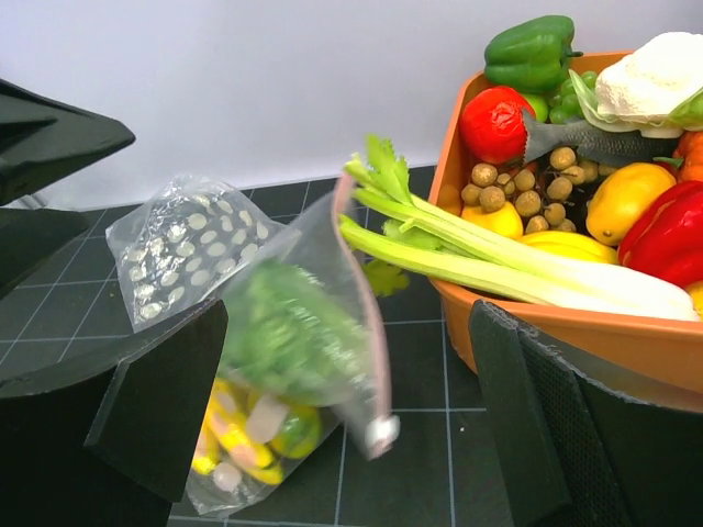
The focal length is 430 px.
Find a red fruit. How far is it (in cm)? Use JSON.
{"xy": [491, 126], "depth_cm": 44.0}
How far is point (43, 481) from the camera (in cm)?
6.6
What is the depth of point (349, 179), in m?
0.347
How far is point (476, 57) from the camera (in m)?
0.581
